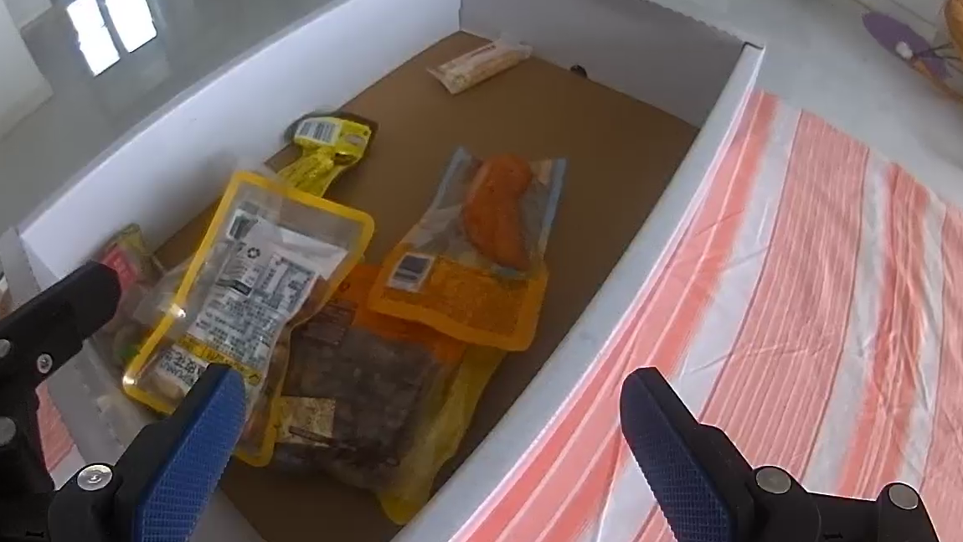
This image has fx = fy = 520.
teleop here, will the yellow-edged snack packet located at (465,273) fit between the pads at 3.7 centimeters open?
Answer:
no
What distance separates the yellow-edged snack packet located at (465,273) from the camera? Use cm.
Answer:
about 27.9 centimeters
